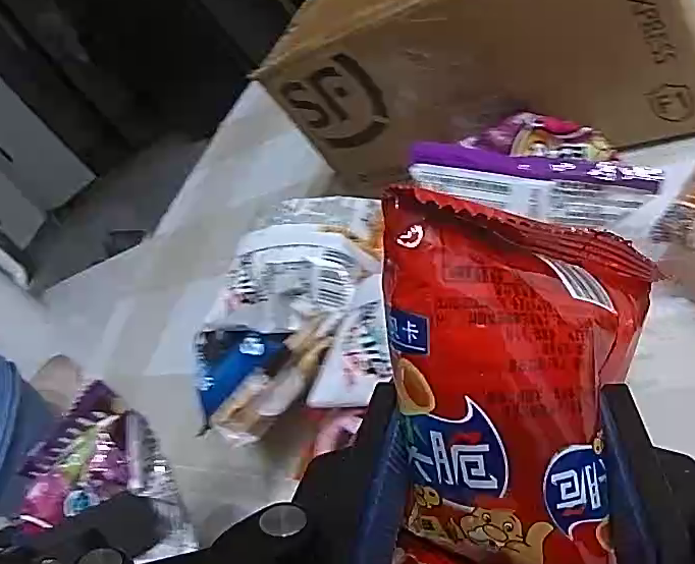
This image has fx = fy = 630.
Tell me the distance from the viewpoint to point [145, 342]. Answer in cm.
around 48.3 centimetres
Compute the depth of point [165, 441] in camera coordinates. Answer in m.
around 0.380 metres
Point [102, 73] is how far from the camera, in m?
around 2.558 metres
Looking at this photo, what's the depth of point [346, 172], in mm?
around 362 millimetres
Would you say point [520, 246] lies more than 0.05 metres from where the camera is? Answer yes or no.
yes
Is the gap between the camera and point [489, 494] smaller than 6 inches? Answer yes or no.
yes
